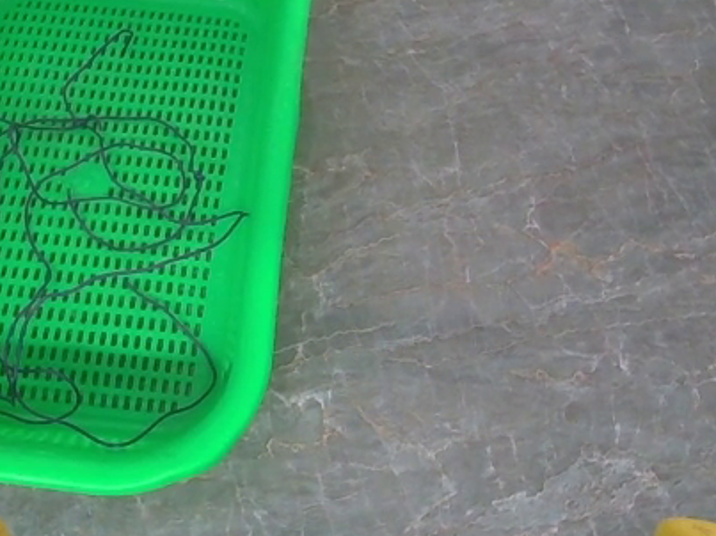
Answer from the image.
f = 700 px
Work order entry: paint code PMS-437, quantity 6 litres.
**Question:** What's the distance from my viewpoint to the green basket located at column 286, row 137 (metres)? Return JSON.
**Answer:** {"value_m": 0.344}

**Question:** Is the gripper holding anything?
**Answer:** No, the gripper does not appear to be holding anything.

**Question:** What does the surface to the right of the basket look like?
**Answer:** It is grey with thin, pale and rusty-brown veins, like marble or stone.

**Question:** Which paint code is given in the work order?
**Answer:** The paint code is PMS-437.

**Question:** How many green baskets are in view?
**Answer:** There is one green basket in view.

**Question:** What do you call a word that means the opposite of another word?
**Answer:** It is called an antonym.

